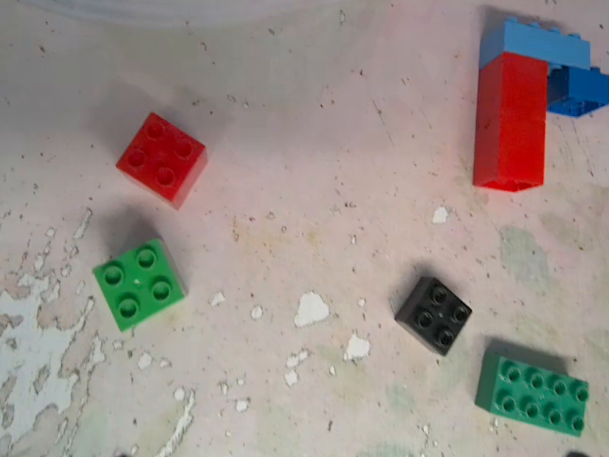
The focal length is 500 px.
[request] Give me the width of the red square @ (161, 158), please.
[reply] ~1.4 inches
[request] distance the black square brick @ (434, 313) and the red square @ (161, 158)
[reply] ~6.8 inches
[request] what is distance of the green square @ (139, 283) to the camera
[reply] ~9.4 inches
